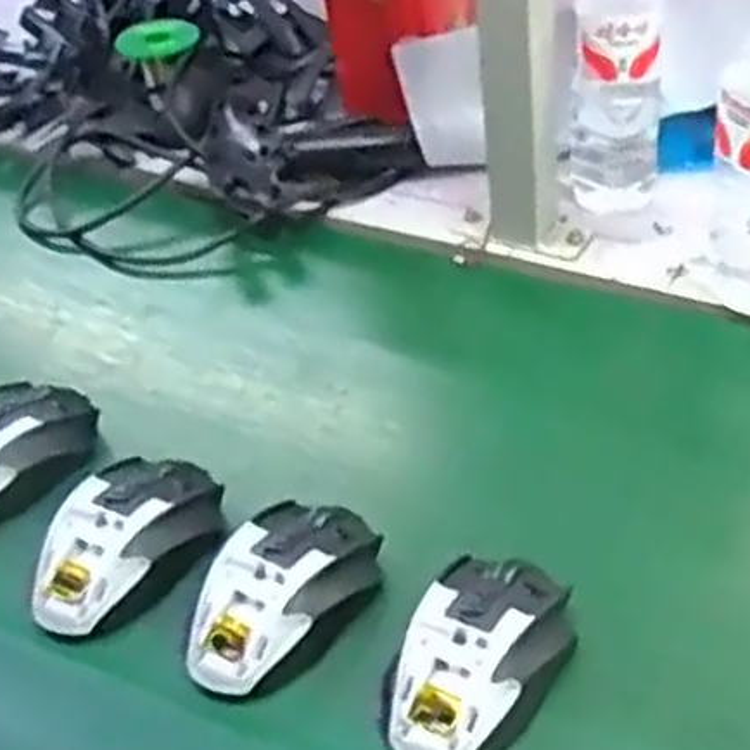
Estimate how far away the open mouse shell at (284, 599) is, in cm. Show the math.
Edge pixels: (352, 511), (195, 683)
Physical size ≈ 11.6 cm
Size in pixels = √((352 − 195)² + (683 − 511)²) = 233 px
Focal length ≈ 1200 px
Depth = focal length × physical size ÷ size in pixels = 1200 × 11.6 ÷ 233 = 59.7 cm
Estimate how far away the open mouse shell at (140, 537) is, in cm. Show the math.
Edge pixels: (195, 464), (37, 626)
Physical size ≈ 12.0 cm
Size in pixels = √((195 − 37)² + (626 − 464)²) = 226 px
Depth = focal length × physical size ÷ size in pixels = 1200 × 12.0 ÷ 226 = 63.7 cm
